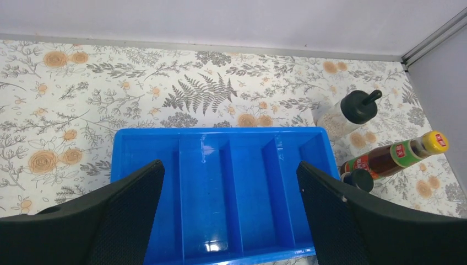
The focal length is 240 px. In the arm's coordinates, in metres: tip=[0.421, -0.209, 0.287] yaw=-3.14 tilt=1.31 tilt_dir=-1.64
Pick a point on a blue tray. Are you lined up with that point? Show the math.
Blue tray: at (231, 218)
Going straight down, the gripper lands at: (192, 213)
Error right in the image: about 0.062 m
Error up in the image: about -0.007 m
Image right, in the arm's axes = (cos(yaw), sin(yaw)) = (cos(-3.14), sin(-3.14)) = (-1.000, -0.002)
Image up, in the arm's axes = (-sin(yaw), cos(yaw)) = (0.002, -1.000)
Move = error right * image right + error up * image up = 0.062 * (-1.000, -0.002) + (-0.007) * (0.002, -1.000) = (-0.062, 0.007) m
Goal = tip + move = (0.421, -0.209) + (-0.062, 0.007) = (0.359, -0.202) m
Distance to move = sqrt((-0.062)^2 + 0.007^2) = 0.062 m
Lined up (within 0.02 m)? 0.062 >= 0.02, so no
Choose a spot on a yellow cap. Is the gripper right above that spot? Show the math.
Yellow cap: at (435, 141)
Going straight down, the gripper lands at: (192, 213)
Error right in the image: about 0.313 m
Error up in the image: about 0.085 m
Image right, in the arm's axes = (cos(yaw), sin(yaw)) = (cos(-3.14), sin(-3.14)) = (-1.000, -0.002)
Image up, in the arm's axes = (-sin(yaw), cos(yaw)) = (0.002, -1.000)
Move = error right * image right + error up * image up = 0.313 * (-1.000, -0.002) + 0.085 * (0.002, -1.000) = (-0.313, -0.086) m
Goal = tip + move = (0.421, -0.209) + (-0.313, -0.086) = (0.108, -0.295) m
Distance to move = sqrt((-0.313)^2 + (-0.086)^2) = 0.325 m
Lined up (within 0.02 m)? 0.325 >= 0.02, so no
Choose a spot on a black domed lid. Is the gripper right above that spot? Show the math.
Black domed lid: at (359, 107)
Going straight down, the gripper lands at: (192, 213)
Error right in the image: about 0.277 m
Error up in the image: about 0.180 m
Image right, in the arm's axes = (cos(yaw), sin(yaw)) = (cos(-3.14), sin(-3.14)) = (-1.000, -0.002)
Image up, in the arm's axes = (-sin(yaw), cos(yaw)) = (0.002, -1.000)
Move = error right * image right + error up * image up = 0.277 * (-1.000, -0.002) + 0.180 * (0.002, -1.000) = (-0.277, -0.181) m
Goal = tip + move = (0.421, -0.209) + (-0.277, -0.181) = (0.144, -0.390) m
Distance to move = sqrt((-0.277)^2 + (-0.181)^2) = 0.331 m
Lined up (within 0.02 m)? 0.331 >= 0.02, so no
